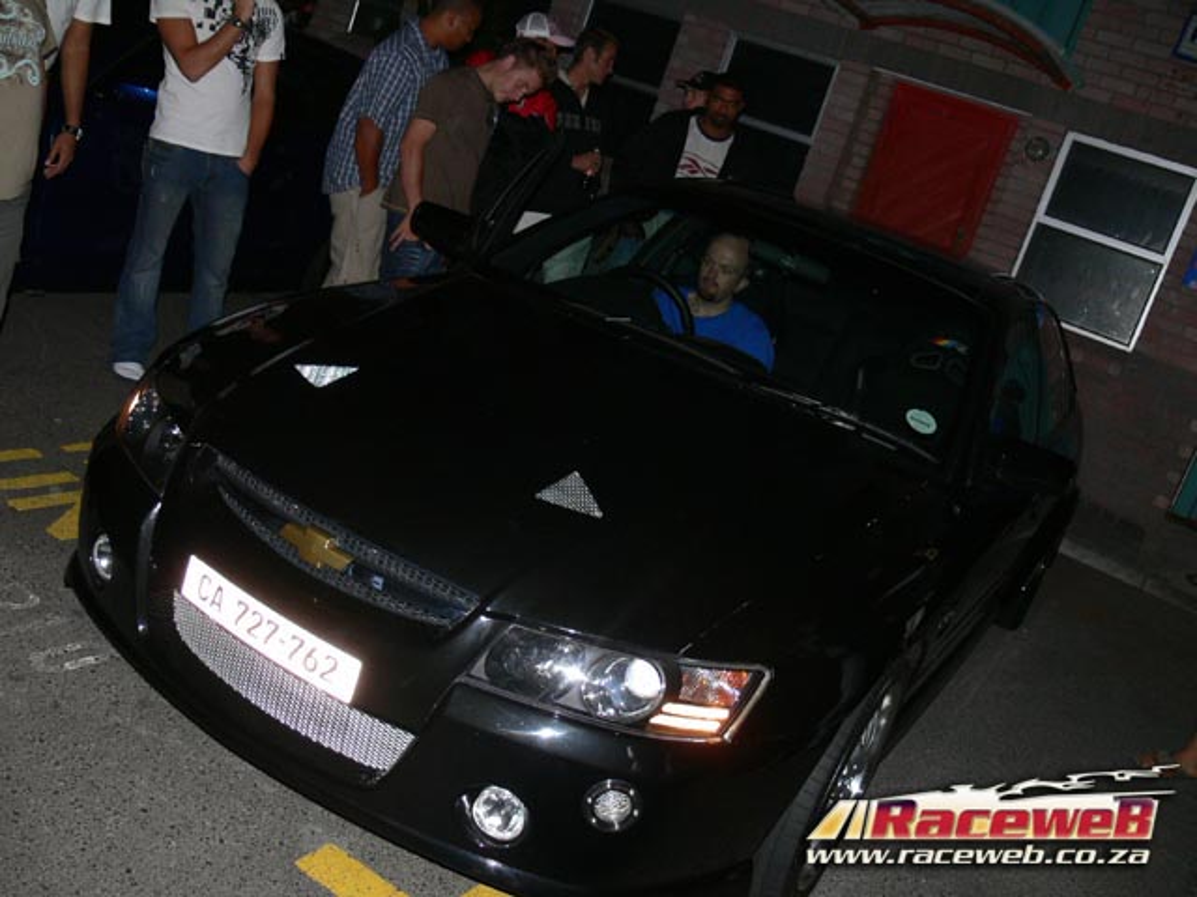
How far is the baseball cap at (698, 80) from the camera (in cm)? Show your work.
Opposite edges: (679, 82), (714, 83)
Real size ≈ 18.0 cm
Size in pixels = √((714 − 679)² + (83 − 82)²) = 35 px
Focal length ≈ 1210 px
Distance = focal length × real size ÷ size in pixels = 1210 × 18.0 ÷ 35 = 622.3 cm
